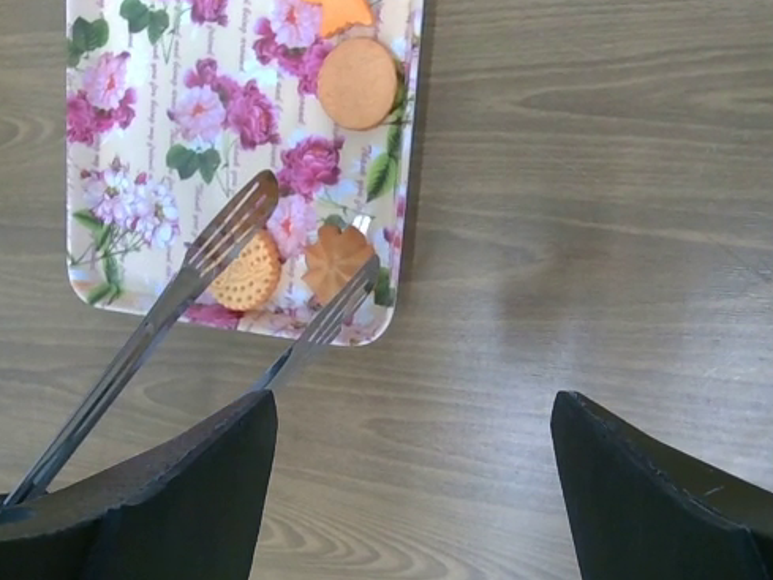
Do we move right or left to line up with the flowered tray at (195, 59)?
left
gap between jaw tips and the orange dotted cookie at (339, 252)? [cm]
18.0
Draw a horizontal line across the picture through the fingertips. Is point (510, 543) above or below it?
Below
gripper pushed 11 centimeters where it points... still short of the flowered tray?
Yes
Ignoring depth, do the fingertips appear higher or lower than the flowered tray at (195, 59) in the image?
Lower
